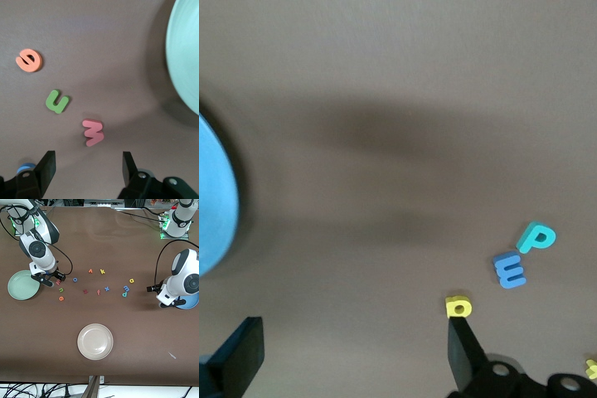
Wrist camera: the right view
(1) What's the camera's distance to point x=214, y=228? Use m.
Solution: I'd estimate 0.265 m.
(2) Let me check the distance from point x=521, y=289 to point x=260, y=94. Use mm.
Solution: I get 297 mm.
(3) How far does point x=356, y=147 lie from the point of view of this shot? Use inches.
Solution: The depth is 10.1 in.
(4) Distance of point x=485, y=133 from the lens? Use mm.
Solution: It's 260 mm away.
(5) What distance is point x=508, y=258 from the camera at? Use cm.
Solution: Somewhere near 30.3 cm.
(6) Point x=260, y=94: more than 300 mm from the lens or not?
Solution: no
